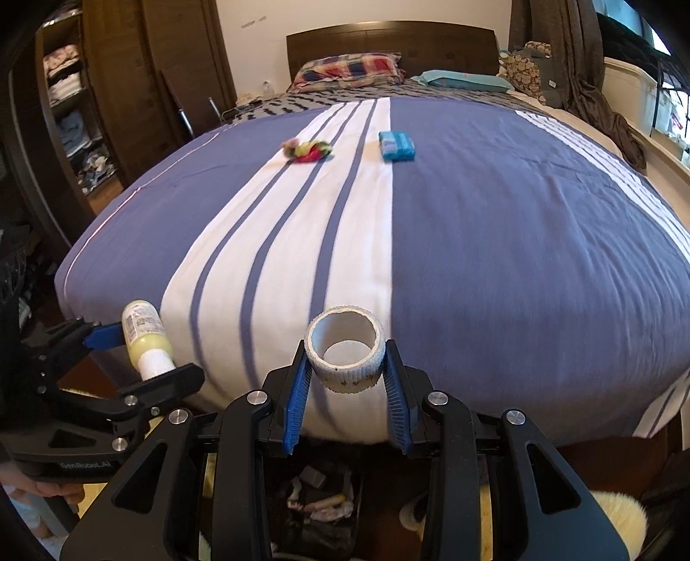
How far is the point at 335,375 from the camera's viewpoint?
0.099 meters

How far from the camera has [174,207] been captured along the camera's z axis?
341 millimetres

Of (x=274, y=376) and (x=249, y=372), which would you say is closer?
(x=274, y=376)

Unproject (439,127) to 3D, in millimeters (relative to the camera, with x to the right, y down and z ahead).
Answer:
(181, -297, 420)

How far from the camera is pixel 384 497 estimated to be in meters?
0.408

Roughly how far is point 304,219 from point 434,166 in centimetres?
17.0

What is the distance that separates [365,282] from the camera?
174 millimetres

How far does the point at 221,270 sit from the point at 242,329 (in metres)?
0.058

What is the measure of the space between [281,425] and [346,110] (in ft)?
2.571

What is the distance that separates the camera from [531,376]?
0.134 m

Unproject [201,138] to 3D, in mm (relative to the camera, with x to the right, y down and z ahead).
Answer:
(-515, -525, 755)

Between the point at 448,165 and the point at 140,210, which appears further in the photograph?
the point at 140,210

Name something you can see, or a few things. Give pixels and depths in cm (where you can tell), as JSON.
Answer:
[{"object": "white tape roll", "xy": [345, 354], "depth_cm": 12.5}, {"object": "wardrobe", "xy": [86, 108]}, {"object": "bin", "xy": [319, 505], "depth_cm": 40.9}, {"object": "blue wipes pack", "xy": [397, 146], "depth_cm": 30.7}]

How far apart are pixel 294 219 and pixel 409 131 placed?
1.033 feet

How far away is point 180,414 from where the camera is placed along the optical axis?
0.200 feet

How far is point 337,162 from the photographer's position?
33.1cm

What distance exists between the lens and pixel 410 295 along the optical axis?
163 mm

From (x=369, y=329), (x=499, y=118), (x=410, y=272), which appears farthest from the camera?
(x=499, y=118)
